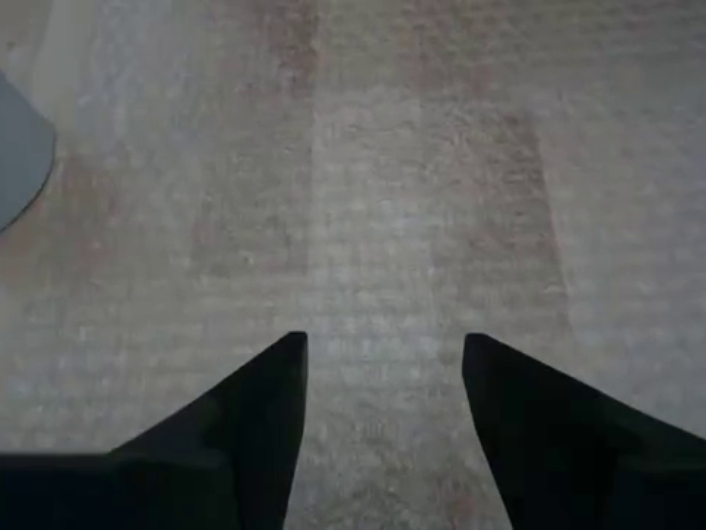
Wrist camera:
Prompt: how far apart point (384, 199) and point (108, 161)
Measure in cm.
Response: Looks like 11.5cm.

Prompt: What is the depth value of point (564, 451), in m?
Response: Maybe 0.068m.

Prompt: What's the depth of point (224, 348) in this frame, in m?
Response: It's about 0.161m away.

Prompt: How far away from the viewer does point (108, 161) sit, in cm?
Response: Roughly 19.3cm.

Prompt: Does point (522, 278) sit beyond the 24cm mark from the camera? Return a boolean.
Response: False

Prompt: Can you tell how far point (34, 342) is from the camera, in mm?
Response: Maybe 165mm.

